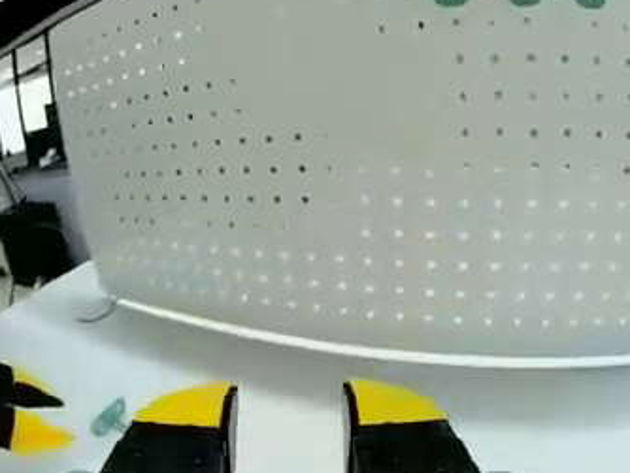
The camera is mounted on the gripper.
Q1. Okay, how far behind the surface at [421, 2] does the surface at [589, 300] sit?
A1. 1.5 inches.

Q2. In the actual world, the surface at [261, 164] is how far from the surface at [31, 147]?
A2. 114.5 inches.

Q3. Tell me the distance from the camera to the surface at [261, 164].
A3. 13.0 inches.

